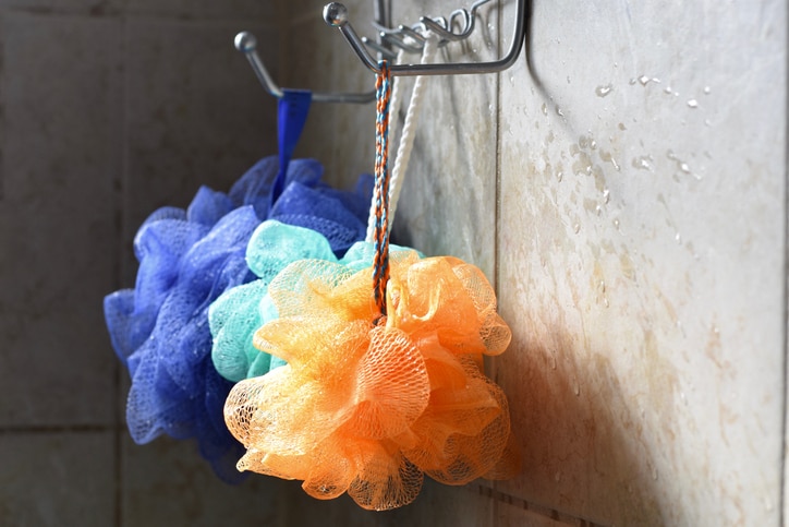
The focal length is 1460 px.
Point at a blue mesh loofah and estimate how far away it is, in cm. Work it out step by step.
Pixel: (190, 292)
Edge pixels: (131, 434), (296, 159)
Size in the image = √((296 - 131)² + (434 - 159)²) = 321 px
Actual size ≈ 14.5 cm
Depth = focal length · actual size / size in the image = 1460 · 14.5 / 321 = 66.0 cm
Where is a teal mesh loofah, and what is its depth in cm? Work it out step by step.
Pixel: (256, 300)
Edge pixels: (215, 366), (317, 232)
Size in the image = √((317 - 215)² + (366 - 232)²) = 168 px
Actual size ≈ 6.8 cm
Depth = focal length · actual size / size in the image = 1460 · 6.8 / 168 = 59.1 cm
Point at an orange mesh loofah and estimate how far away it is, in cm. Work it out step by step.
Pixel: (377, 382)
Edge pixels: (227, 419), (508, 343)
Size in the image = √((508 - 227)² + (419 - 343)²) = 291 px
Actual size ≈ 10.6 cm
Depth = focal length · actual size / size in the image = 1460 · 10.6 / 291 = 53.2 cm
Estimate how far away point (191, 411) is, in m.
0.661
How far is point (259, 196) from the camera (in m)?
0.703
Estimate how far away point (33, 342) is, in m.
0.812
